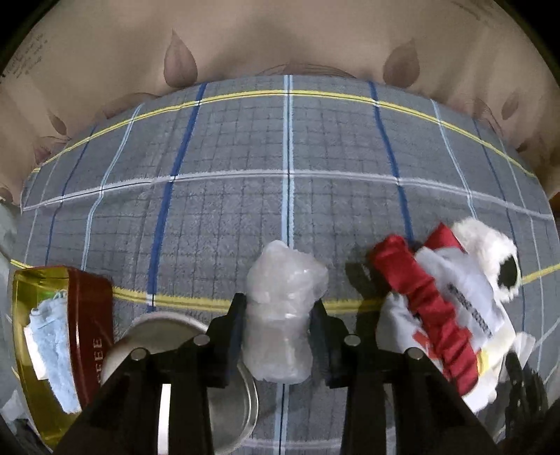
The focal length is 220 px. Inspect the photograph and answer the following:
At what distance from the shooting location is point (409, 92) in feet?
0.655

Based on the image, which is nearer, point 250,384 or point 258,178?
point 250,384

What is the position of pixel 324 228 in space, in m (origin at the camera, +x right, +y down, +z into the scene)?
(0.036, -0.010, 0.159)

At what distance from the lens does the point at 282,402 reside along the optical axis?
118 mm

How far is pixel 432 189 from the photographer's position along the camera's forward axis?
16.8cm

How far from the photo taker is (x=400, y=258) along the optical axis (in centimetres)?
11.0

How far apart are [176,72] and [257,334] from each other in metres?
0.301

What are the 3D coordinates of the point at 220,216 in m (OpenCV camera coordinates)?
(-0.044, -0.019, 0.164)

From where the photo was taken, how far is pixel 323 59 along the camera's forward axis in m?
0.187

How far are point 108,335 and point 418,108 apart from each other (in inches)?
16.63

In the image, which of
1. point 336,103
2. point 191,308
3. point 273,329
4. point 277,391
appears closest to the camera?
point 273,329

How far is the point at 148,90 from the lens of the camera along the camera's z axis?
0.206m

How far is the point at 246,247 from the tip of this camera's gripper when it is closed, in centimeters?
4.5

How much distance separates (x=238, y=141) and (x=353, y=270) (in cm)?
15.2

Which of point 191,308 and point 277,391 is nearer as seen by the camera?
point 277,391

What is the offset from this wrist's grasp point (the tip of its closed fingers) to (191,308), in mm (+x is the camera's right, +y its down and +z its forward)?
(-61, 14, 12)

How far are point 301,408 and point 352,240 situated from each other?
130mm

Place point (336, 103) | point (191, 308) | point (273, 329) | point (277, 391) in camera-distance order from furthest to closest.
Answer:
point (336, 103)
point (191, 308)
point (277, 391)
point (273, 329)

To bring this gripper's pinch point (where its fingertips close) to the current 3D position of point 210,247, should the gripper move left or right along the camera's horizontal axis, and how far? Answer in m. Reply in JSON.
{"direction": "left", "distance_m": 0.049}

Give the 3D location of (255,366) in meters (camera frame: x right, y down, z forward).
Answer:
(-0.011, 0.064, 0.096)

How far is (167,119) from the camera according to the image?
20.4cm

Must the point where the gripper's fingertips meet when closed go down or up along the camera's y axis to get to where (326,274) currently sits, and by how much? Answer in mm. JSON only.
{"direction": "up", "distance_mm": 18}

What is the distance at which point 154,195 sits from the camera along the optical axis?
0.566 feet

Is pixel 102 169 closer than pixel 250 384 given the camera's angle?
No

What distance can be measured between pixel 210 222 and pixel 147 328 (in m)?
0.093

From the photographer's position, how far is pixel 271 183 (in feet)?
0.563

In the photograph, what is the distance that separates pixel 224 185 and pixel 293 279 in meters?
0.109
